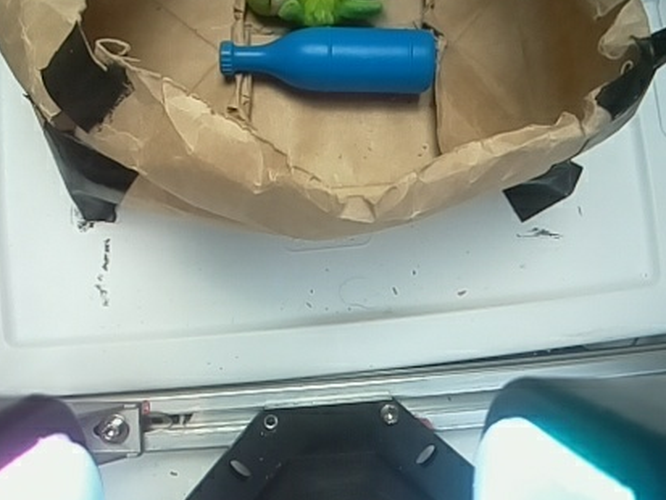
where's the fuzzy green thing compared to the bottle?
it's just above the bottle in the picture, at the top edge and partly cut off.
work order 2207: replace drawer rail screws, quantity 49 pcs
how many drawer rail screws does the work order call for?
it calls for 49 pcs.
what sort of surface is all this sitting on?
it's a white, smooth surface with a few dark scuffs and specks on it.
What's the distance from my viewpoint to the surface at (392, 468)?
approximately 0.245 meters
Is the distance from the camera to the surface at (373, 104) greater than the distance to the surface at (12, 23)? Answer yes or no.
yes
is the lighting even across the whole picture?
no, there are bright glowing patches in the bottom corners, tinted purple on the left and teal on the right.
